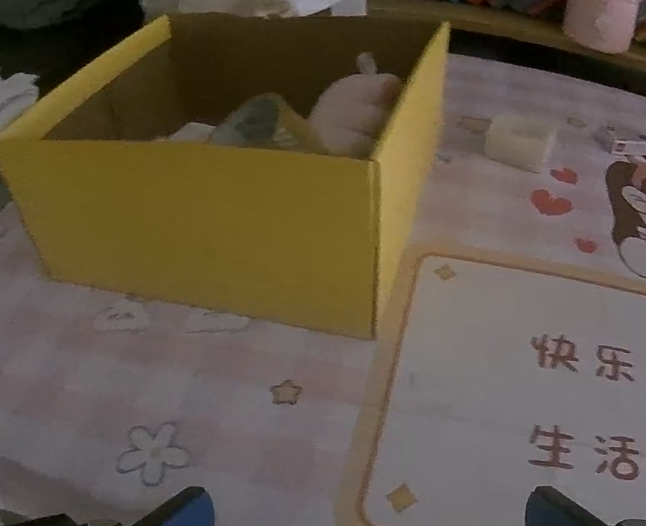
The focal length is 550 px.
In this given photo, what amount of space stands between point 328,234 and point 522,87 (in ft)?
1.343

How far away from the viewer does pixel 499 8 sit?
2.174ft

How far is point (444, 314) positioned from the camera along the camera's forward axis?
0.325m

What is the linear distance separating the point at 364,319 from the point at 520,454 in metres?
0.110

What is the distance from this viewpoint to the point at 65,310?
349mm

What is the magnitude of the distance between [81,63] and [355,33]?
0.447 meters

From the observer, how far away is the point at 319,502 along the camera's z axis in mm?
244

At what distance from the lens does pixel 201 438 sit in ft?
0.895

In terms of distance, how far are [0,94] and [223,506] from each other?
1.933 ft

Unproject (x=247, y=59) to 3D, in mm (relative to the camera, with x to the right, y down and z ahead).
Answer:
(-65, -174, 447)

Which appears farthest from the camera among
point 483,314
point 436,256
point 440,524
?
point 436,256

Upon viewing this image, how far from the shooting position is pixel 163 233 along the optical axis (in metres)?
0.301

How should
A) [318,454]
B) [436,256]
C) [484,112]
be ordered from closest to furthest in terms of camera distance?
[318,454]
[436,256]
[484,112]

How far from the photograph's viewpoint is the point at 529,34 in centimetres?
60.7

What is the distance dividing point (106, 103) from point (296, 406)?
0.889 ft

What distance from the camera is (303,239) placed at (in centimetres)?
27.4

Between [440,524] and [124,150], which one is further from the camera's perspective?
[124,150]

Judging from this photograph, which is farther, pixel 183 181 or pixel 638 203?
pixel 638 203

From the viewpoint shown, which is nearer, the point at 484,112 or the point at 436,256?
the point at 436,256

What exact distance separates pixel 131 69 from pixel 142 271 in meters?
0.185

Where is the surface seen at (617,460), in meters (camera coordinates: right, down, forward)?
(0.153, 0.098, 0.246)

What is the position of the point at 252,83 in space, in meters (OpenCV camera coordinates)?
(-0.061, -0.156, 0.461)

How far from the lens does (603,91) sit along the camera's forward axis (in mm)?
573
